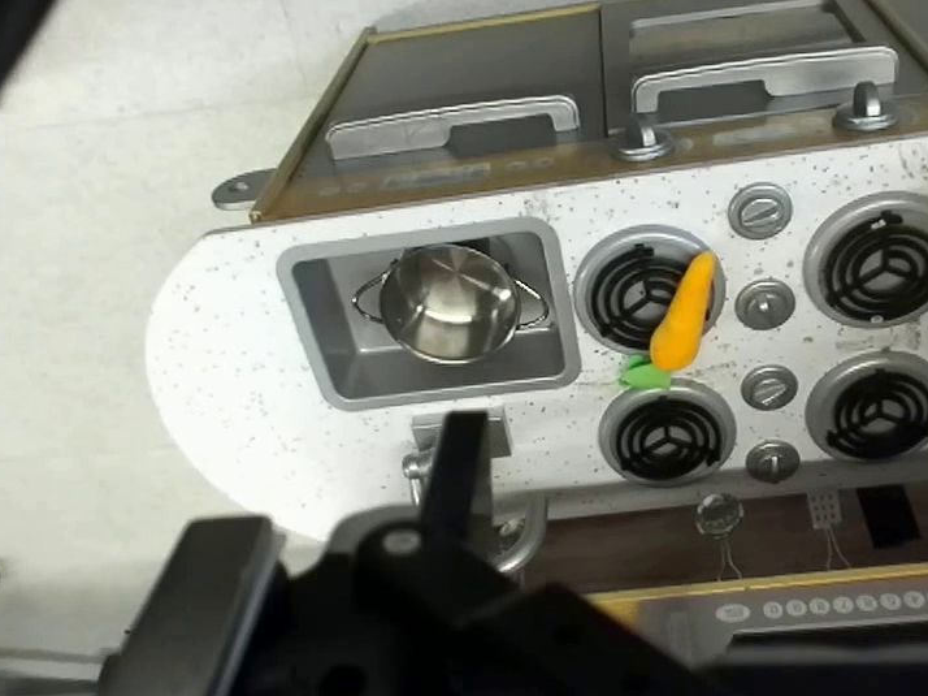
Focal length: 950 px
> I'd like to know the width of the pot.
The pot: about 12.7 cm.
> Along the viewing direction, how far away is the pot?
Estimated at 88.9 cm.
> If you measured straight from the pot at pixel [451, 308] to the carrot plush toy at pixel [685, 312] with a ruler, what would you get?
My estimate is 21.8 cm.
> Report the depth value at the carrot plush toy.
Roughly 84.3 cm from the viewpoint.
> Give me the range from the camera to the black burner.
Its depth is about 85.3 cm.
